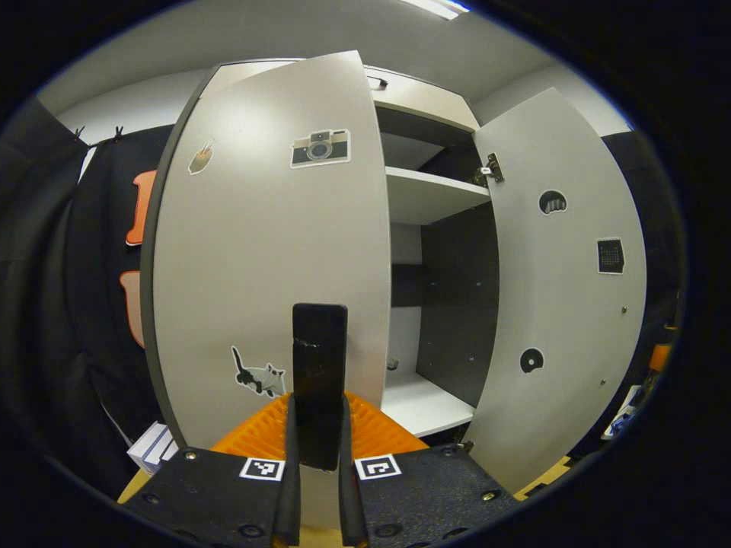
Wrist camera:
Please tell me the depth of the spot at [282, 209] as seen from the camera.
=> About 15.9cm.
Find the depth of the spot at [125, 170].
=> About 40.4cm.
Taking depth into account, what's the distance between the spot at [311, 160] and the spot at [258, 213]?
=> About 6.3cm.
Give me the range from the camera to the spot at [258, 213].
=> About 15.4cm.
How much distance separates the camera from the spot at [336, 285]?
=> About 16.7cm.
Pick the nearer of the spot at [381, 449] and the spot at [260, 237].
=> The spot at [381, 449].
